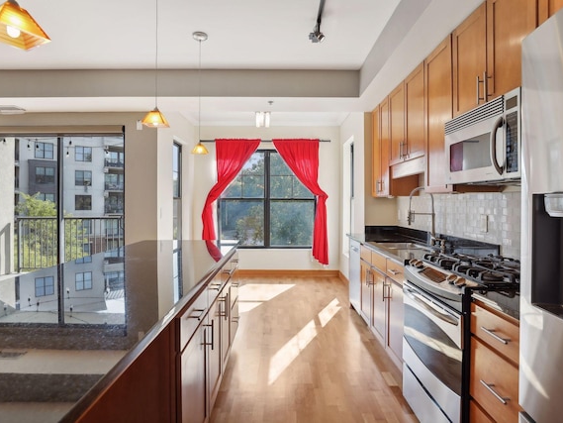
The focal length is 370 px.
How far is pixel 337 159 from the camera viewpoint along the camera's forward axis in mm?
6324

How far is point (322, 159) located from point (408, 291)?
4.16 metres

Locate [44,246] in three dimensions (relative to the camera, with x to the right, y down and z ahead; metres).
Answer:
(-3.17, 0.46, 4.92)

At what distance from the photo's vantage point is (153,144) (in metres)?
4.57

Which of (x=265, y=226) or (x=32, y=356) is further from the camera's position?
(x=265, y=226)

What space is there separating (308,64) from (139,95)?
68.7 inches

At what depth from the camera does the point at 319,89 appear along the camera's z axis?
385 centimetres

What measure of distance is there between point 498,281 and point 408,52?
1.84 metres

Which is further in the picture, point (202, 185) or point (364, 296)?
point (202, 185)

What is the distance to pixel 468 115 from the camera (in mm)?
2098

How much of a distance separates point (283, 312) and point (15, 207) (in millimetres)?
3796

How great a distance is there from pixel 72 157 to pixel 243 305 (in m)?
2.94

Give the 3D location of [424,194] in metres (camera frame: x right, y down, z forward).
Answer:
(1.41, -0.17, 3.72)

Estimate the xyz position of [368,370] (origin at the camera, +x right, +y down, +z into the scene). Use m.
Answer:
(0.66, 1.19, 2.83)

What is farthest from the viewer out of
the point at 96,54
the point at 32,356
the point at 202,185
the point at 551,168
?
the point at 202,185

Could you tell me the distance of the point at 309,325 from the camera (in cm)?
385

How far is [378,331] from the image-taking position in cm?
314

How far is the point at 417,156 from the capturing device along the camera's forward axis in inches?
122

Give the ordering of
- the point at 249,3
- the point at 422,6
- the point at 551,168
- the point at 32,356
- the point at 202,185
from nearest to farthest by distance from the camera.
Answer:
the point at 32,356, the point at 551,168, the point at 422,6, the point at 249,3, the point at 202,185

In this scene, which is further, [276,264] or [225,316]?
[276,264]

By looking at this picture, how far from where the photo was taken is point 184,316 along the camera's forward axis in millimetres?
1470

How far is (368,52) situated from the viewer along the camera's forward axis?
339cm

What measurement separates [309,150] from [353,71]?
242 centimetres
